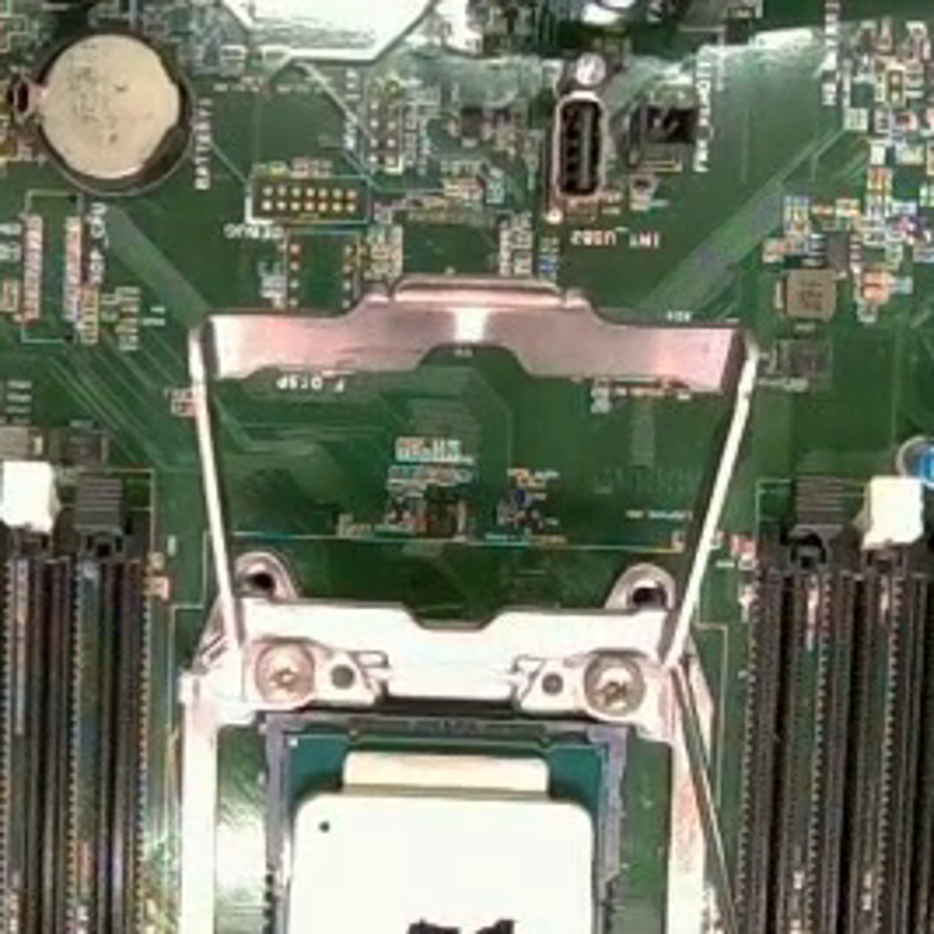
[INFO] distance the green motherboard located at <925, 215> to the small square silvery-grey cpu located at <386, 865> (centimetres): 12.1
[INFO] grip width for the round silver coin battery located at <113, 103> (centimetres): 2.2
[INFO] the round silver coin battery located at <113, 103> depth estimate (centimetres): 19.4
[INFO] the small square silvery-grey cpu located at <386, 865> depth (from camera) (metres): 0.195
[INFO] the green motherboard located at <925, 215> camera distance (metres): 0.199
